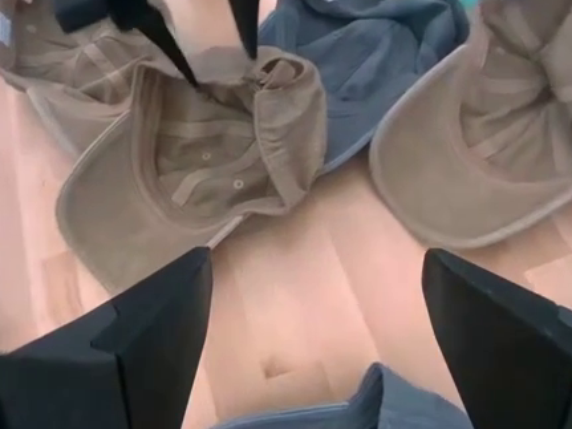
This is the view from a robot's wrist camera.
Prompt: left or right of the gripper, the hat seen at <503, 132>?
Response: Right

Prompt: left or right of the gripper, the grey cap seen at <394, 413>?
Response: Right

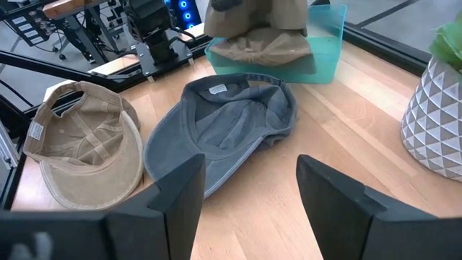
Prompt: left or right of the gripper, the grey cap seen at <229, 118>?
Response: Left

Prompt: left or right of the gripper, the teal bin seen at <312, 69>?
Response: Right

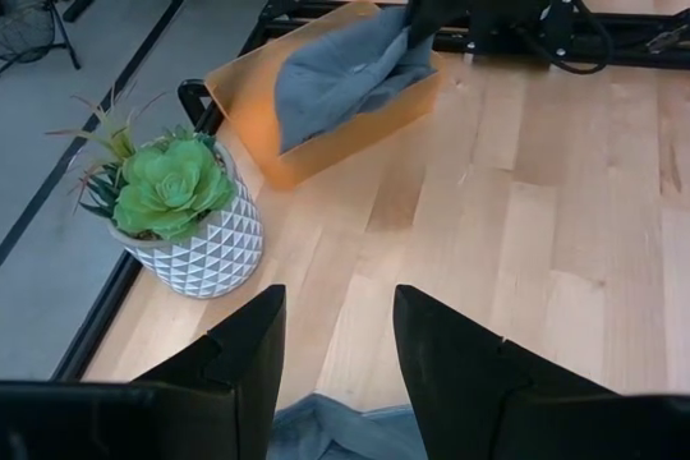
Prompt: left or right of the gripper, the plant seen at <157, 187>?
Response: Left

